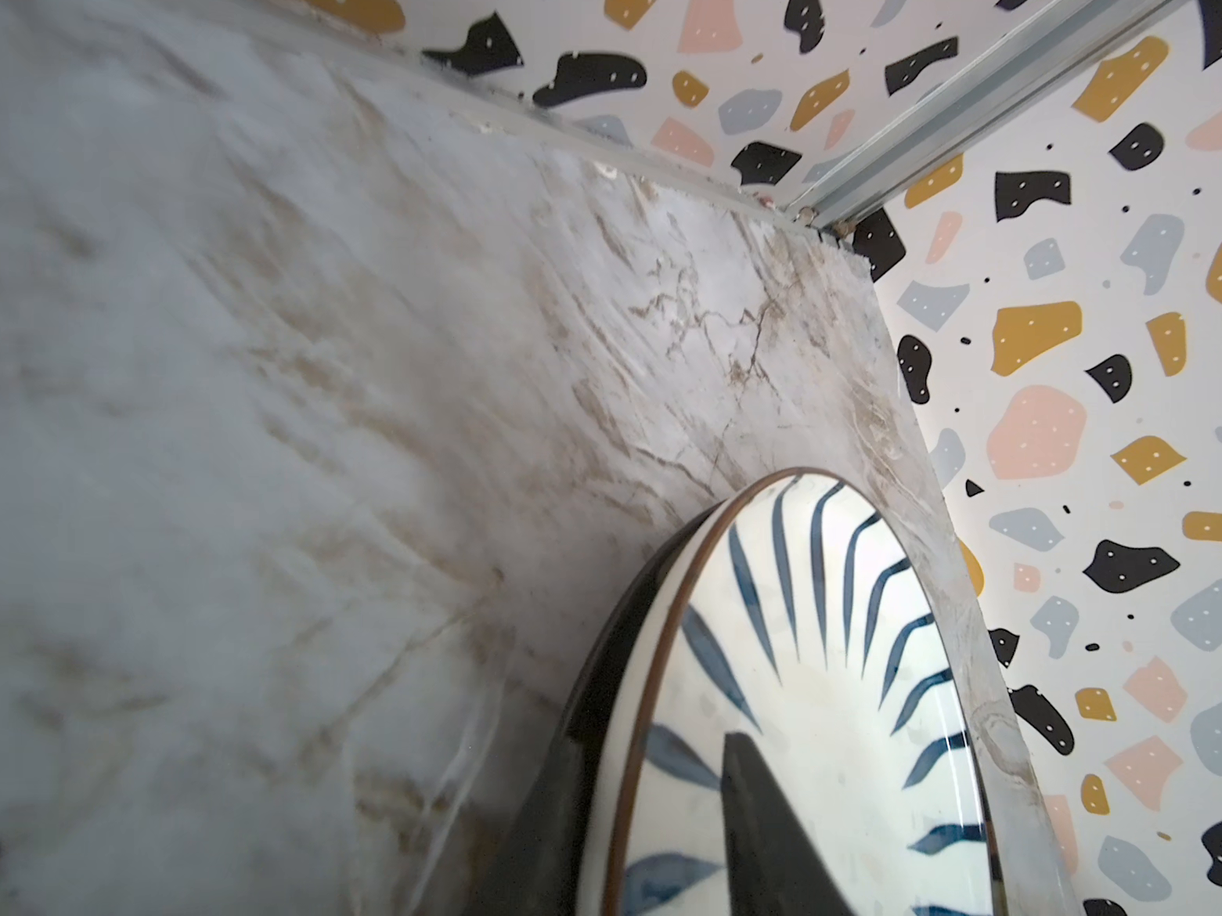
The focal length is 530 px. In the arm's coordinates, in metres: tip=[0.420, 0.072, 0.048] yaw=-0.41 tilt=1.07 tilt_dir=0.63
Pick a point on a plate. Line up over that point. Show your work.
Plate: pixel (787, 647)
Where the gripper would land: (528, 761)
Offset right in the image ≈ 0.083 m
Offset up in the image ≈ 0.027 m
Image right, in the arm's axes = (cos(yaw), sin(yaw)) = (cos(-0.41), sin(-0.41)) = (0.917, -0.399)
Image up, in the arm's axes = (-sin(yaw), cos(yaw)) = (0.399, 0.917)
Move = offset right × image right + offset up × image up = 0.083 × (0.917, -0.399) + 0.027 × (0.399, 0.917) = (0.087, -0.008) m
Goal = tip + move = (0.420, 0.072) + (0.087, -0.008) = (0.507, 0.064) m
Distance to move = √(0.087² + (-0.008)²) = 0.087 m
Already lined up (within 0.02 m)? 0.087 ≥ 0.02, so no
